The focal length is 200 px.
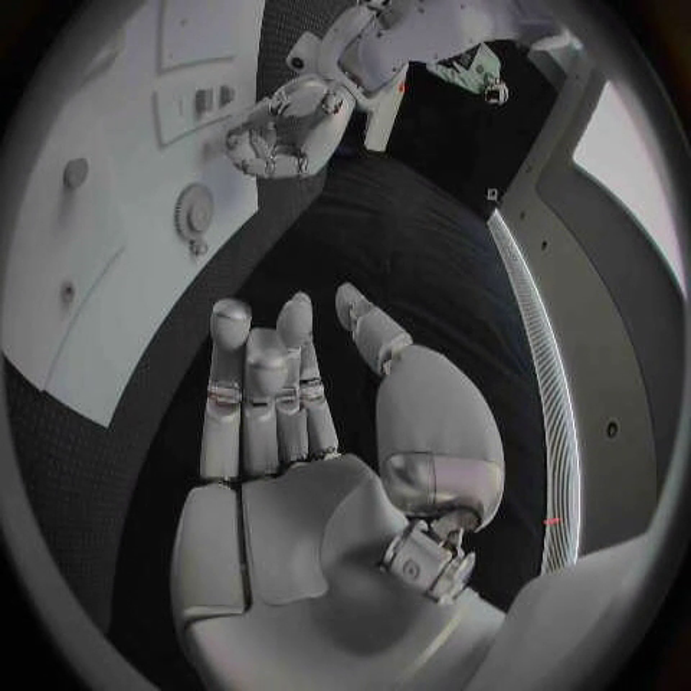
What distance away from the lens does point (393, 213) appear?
4.617 feet

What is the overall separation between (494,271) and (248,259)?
7.051 ft

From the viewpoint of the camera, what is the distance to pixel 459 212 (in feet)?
6.39

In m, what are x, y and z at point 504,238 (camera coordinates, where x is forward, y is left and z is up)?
(1.761, -2.073, 1.066)

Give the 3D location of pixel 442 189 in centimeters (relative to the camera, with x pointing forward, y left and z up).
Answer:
(218.0, -145.8, 176.5)

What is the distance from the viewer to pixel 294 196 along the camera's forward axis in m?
0.48

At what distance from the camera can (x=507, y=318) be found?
1225mm

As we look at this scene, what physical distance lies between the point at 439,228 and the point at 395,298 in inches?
43.03

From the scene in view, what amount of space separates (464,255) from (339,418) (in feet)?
5.33

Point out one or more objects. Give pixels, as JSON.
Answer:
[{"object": "board", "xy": [87, 216]}]

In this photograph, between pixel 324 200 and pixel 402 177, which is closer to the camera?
pixel 324 200

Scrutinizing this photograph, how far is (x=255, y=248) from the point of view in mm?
391

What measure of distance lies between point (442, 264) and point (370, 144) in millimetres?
902

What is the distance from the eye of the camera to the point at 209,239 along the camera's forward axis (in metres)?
0.24

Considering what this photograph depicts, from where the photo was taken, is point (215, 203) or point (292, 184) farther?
point (292, 184)

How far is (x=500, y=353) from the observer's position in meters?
1.02

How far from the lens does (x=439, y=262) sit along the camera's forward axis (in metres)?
1.27

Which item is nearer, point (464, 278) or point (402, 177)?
point (464, 278)
